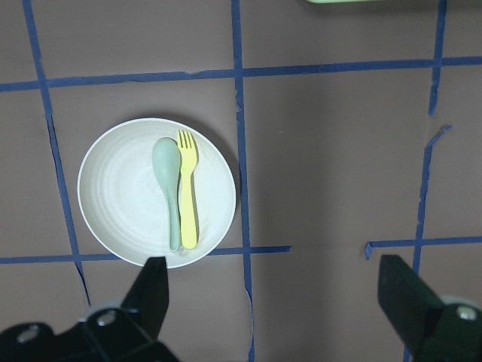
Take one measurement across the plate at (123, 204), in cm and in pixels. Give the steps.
Physical span ~ 20.0 cm
Edge pixels: (77, 193), (235, 193)
Span in pixels = 235 - 77 = 158 px
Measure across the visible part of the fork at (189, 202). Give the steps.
Physical span ~ 15.7 cm
Edge pixels: (186, 131), (191, 248)
Span in pixels = sqrt((191 - 186)**2 + (248 - 131)**2) = 117 px
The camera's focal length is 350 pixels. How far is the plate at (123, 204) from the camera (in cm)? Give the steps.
Distance = focal length * physical span / span in pixels = 350 * 20.0 / 158 = 44.3 cm
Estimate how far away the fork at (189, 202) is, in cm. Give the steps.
Distance = focal length * physical span / span in pixels = 350 * 15.7 / 117 = 47.0 cm
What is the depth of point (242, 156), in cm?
45.9
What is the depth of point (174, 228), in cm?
46.9
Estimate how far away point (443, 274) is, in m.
0.503
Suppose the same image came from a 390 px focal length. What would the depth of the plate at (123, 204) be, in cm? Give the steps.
Distance = focal length * physical span / span in pixels = 390 * 20.0 / 158 = 49.4 cm
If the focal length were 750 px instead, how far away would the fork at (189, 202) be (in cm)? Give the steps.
Distance = focal length * physical span / span in pixels = 750 * 15.7 / 117 = 100.6 cm
